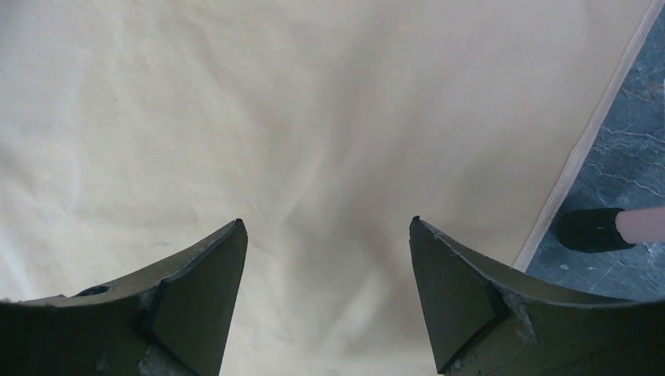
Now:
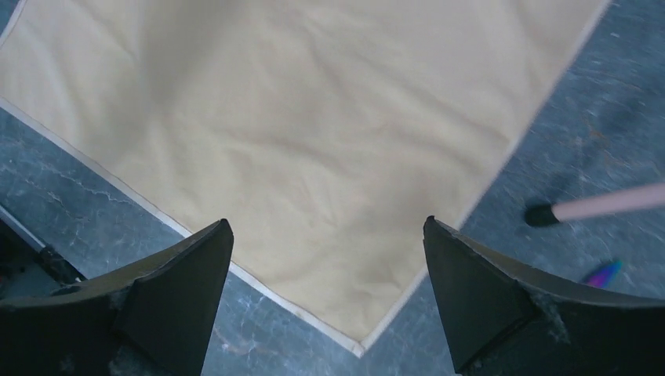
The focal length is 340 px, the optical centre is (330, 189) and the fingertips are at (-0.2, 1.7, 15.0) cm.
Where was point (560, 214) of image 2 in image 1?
[625, 228]
